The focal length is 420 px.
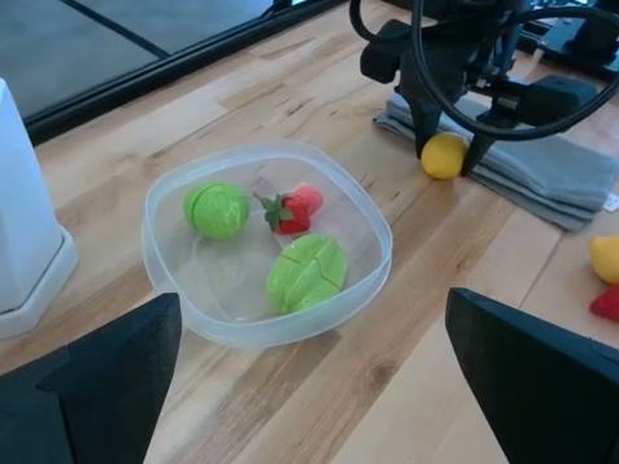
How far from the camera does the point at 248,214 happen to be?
0.344m

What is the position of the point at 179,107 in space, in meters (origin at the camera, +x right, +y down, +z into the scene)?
(-0.152, -0.145, 0.476)

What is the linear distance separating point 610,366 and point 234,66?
556 millimetres

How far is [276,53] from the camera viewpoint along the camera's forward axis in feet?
1.905

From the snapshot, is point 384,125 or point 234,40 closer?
point 384,125

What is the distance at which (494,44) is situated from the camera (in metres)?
0.335

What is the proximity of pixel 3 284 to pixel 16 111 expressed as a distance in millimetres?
111

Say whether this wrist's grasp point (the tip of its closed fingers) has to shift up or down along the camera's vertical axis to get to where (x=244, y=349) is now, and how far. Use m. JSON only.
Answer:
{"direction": "down", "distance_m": 0.064}

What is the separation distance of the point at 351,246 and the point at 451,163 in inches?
5.35

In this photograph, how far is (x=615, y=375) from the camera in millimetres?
65

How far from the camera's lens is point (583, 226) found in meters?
0.412

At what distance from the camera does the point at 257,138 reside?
45.3 cm

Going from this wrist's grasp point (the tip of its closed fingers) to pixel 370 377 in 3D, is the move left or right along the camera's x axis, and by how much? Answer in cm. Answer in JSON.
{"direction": "right", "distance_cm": 4.1}

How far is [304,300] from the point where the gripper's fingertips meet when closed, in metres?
0.170

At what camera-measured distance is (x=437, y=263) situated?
36.5 centimetres

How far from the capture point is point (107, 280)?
0.317 m

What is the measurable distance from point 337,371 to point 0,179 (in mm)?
241

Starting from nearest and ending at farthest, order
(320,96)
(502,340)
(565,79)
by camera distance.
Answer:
(502,340)
(565,79)
(320,96)

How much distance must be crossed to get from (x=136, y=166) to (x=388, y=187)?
25.3cm

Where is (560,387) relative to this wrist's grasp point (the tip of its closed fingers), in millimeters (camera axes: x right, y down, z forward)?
(41, 6, -38)

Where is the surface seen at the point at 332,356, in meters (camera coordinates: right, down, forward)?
(0.015, 0.088, 0.299)

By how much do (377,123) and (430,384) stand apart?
301 millimetres

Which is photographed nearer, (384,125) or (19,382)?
(19,382)

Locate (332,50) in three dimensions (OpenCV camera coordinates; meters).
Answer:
(0.031, -0.258, 0.600)

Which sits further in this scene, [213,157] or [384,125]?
[384,125]

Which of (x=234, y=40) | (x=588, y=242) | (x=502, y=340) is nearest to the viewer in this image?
(x=502, y=340)

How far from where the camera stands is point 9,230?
0.768ft
